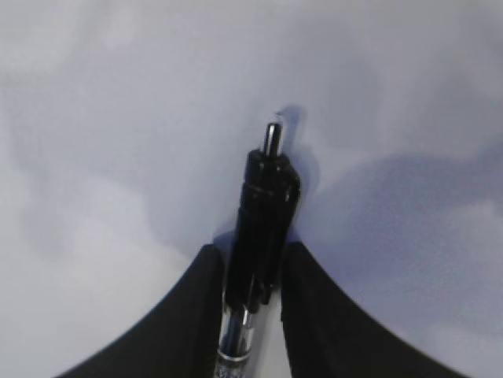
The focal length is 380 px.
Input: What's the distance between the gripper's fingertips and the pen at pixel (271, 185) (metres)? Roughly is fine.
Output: 0.03
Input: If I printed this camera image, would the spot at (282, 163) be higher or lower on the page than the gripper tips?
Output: higher
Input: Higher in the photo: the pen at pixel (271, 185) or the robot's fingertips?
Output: the pen at pixel (271, 185)
